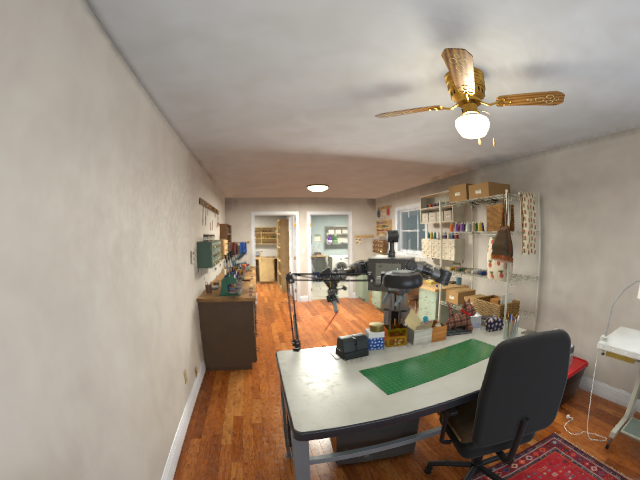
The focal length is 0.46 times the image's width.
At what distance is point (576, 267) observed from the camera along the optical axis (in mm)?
2137

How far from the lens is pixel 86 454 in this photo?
0.617 metres

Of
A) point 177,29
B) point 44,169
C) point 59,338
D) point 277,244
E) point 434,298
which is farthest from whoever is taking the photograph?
point 277,244

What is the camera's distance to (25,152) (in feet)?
1.676

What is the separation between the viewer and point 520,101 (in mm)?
1206

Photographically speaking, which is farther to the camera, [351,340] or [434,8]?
[351,340]

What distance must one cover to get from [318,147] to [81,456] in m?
2.959

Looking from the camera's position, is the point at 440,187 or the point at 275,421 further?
the point at 440,187

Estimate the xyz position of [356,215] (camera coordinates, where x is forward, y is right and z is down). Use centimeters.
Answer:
(710.5, 88.3, -59.3)

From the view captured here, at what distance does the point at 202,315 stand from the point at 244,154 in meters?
1.832

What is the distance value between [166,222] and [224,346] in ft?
5.643

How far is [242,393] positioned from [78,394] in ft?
7.039

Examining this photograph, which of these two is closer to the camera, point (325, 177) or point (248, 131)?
point (248, 131)

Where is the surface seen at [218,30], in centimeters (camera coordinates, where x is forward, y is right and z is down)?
(98.7, -43.2, -89.1)

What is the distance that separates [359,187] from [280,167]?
7.090 ft

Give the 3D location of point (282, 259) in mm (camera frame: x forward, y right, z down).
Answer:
(7930, -1012, 526)

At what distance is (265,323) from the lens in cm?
507.2

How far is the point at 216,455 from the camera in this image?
1.637 metres

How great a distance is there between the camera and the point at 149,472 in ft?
3.465

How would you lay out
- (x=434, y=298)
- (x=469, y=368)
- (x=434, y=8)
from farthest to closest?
(x=434, y=298), (x=469, y=368), (x=434, y=8)

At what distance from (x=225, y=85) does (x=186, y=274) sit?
1846mm

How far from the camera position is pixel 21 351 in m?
0.465

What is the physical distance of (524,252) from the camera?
2.295 meters
